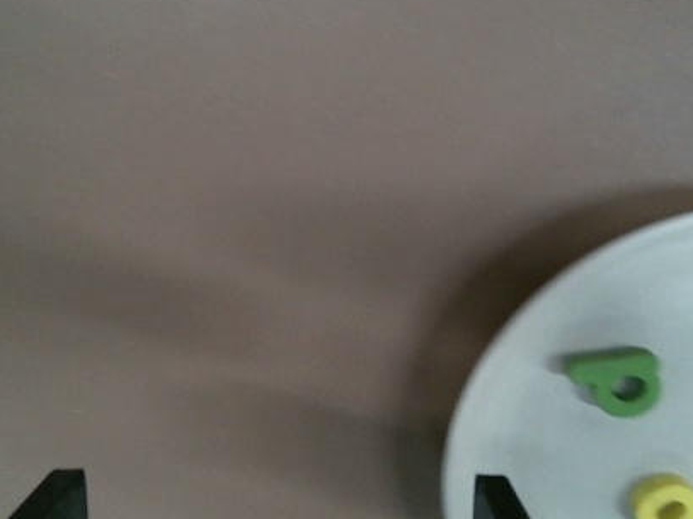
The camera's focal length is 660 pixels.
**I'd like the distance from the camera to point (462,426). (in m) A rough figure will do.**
0.23 m

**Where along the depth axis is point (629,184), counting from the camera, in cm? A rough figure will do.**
23 cm

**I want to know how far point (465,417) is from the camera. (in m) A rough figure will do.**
0.23 m

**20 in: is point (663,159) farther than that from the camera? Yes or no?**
no

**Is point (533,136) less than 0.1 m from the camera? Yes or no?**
no

